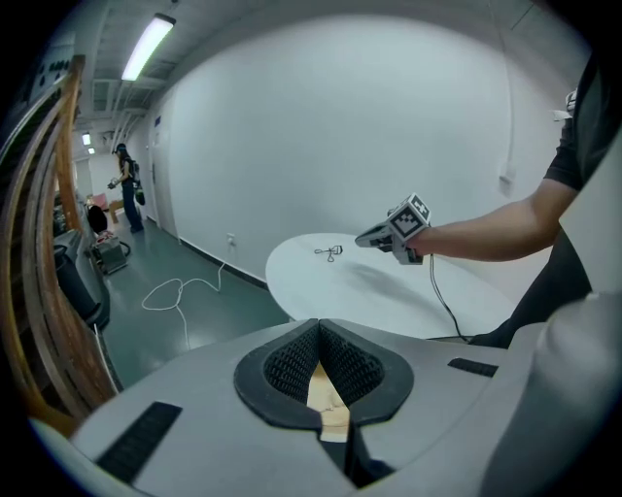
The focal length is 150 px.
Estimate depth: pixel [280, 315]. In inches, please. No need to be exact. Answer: Approximately 45 inches.
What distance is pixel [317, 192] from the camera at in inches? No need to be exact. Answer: Roughly 33 inches.
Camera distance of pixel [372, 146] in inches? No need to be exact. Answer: It's 25 inches away.
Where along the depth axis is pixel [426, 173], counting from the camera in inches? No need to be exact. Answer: It's 23 inches away.
